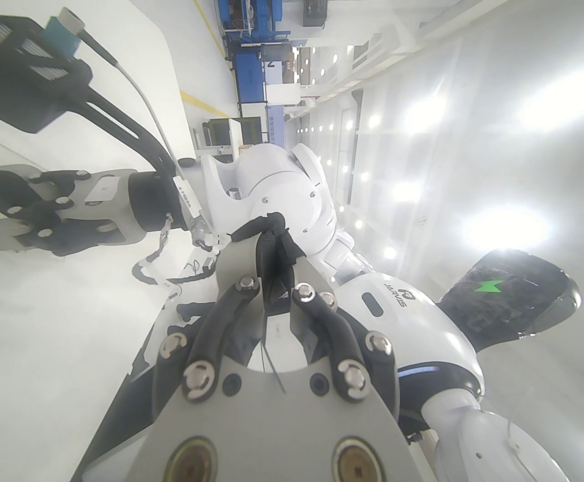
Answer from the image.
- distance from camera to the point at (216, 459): 0.05 m
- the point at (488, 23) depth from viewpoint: 3.13 m
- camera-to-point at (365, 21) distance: 4.09 m
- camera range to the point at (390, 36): 4.16 m
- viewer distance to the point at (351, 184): 6.42 m
